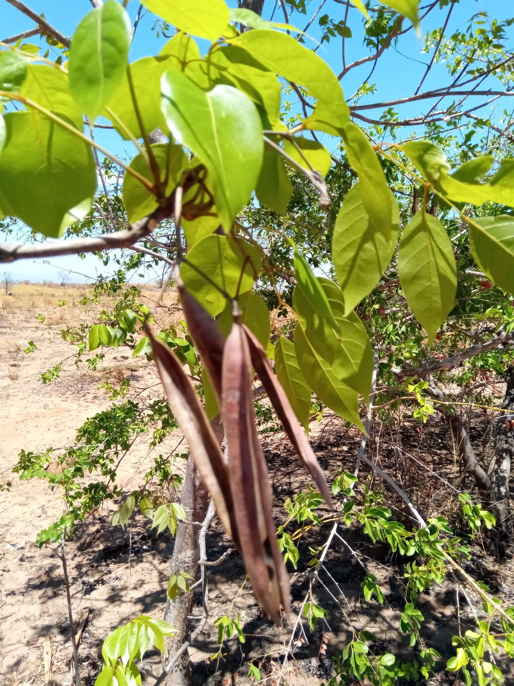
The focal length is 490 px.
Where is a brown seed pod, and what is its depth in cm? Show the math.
Location: (250, 479)
Endpoints: (234, 324), (273, 619)
Size in the image = sqrt((273 - 234)^2 + (619 - 324)^2) = 298 px
Physical size: about 15.6 cm
Depth = focal length * physical size / size in the image = 490 * 15.6 / 298 = 25.7 cm
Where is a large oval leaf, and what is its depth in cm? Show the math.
Location: (217, 137)
Endpoints: (177, 70), (248, 199)
Size in the image = sqrt((248 - 177)^2 + (199 - 70)^2) = 147 px
Physical size: about 8.7 cm
Depth = focal length * physical size / size in the image = 490 * 8.7 / 147 = 29.0 cm
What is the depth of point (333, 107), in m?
0.402
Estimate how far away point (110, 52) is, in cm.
31.0
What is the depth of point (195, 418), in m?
0.295
